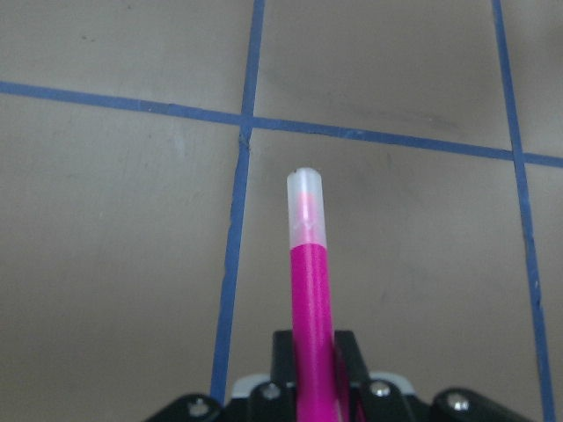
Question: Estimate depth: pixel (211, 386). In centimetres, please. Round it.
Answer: around 27 cm

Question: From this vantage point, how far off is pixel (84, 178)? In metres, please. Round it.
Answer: around 0.30 m

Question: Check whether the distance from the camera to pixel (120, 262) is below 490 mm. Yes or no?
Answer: yes

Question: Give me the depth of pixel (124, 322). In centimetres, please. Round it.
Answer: around 27 cm

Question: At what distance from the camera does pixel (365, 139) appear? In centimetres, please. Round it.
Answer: around 34 cm

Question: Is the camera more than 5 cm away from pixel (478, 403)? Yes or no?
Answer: yes

